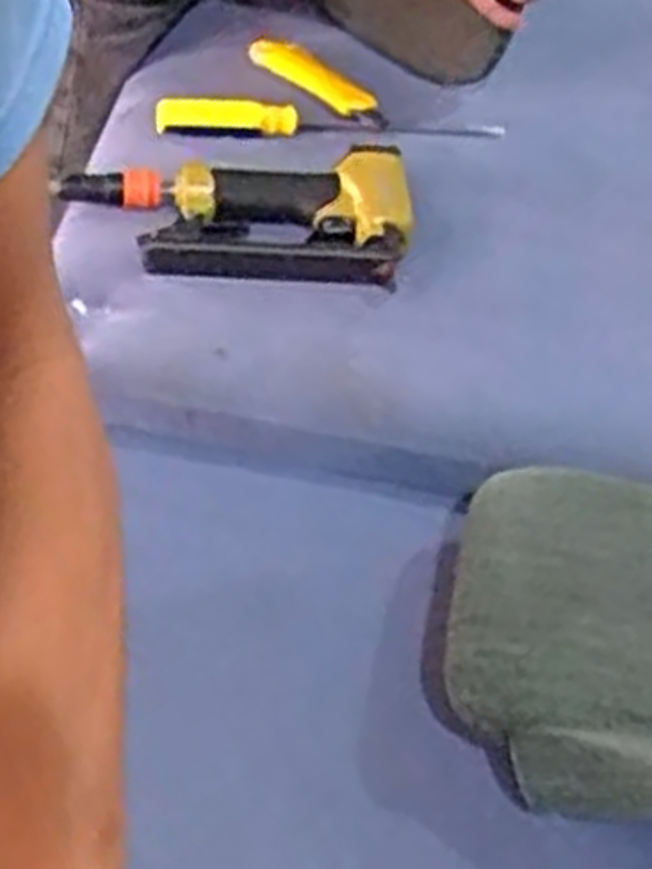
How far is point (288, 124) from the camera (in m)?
1.049
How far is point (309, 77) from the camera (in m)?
1.090
